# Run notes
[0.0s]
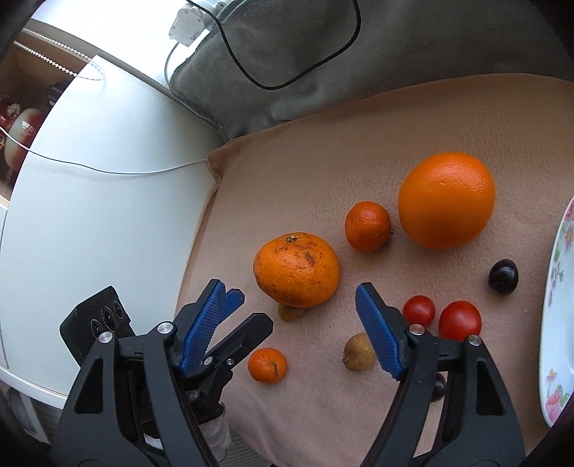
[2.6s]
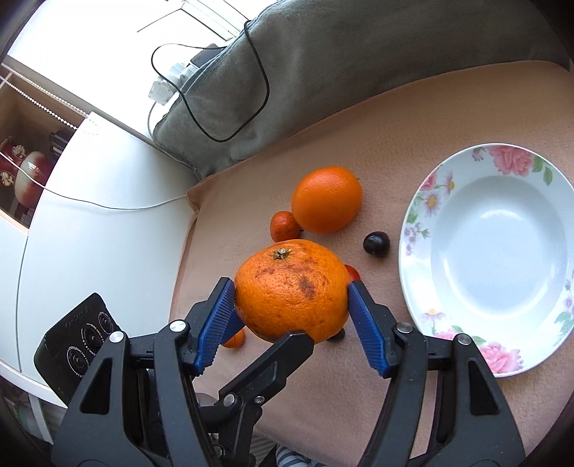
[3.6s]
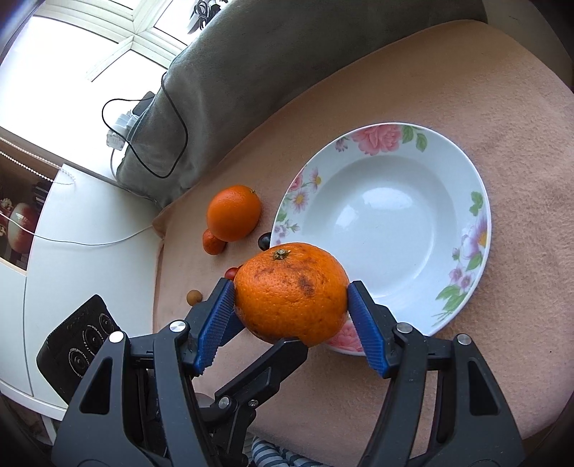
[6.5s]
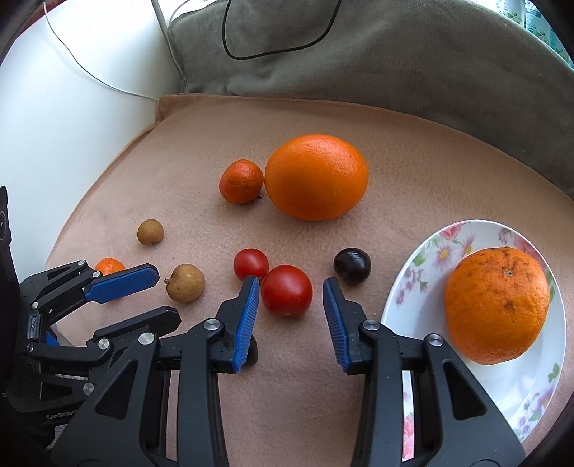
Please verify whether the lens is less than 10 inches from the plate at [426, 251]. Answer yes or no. yes
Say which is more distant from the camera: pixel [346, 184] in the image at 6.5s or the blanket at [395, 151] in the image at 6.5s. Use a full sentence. Looking at pixel [346, 184] in the image at 6.5s and the blanket at [395, 151] in the image at 6.5s, the one further back is the blanket at [395, 151] in the image at 6.5s.
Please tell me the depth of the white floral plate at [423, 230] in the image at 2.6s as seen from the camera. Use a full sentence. The white floral plate at [423, 230] in the image at 2.6s has a depth from the camera of 6.0 inches.
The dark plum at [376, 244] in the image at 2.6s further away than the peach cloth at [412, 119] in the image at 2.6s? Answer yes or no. no
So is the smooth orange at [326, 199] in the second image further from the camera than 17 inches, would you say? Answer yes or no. no
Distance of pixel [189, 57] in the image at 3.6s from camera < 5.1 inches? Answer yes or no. no
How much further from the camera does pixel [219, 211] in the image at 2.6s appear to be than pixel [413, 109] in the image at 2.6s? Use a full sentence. The range offset of pixel [219, 211] in the image at 2.6s beyond pixel [413, 109] in the image at 2.6s is 8.9 inches.
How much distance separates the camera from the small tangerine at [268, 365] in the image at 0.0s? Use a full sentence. The small tangerine at [268, 365] in the image at 0.0s has a depth from the camera of 6.7 inches.
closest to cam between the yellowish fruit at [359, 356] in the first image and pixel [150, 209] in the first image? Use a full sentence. Out of the yellowish fruit at [359, 356] in the first image and pixel [150, 209] in the first image, closest to the camera is the yellowish fruit at [359, 356] in the first image.
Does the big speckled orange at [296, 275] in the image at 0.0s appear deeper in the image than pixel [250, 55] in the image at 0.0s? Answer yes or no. no
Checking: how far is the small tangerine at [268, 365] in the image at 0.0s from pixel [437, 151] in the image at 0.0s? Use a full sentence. The Euclidean distance from the small tangerine at [268, 365] in the image at 0.0s to pixel [437, 151] in the image at 0.0s measures 9.9 inches.
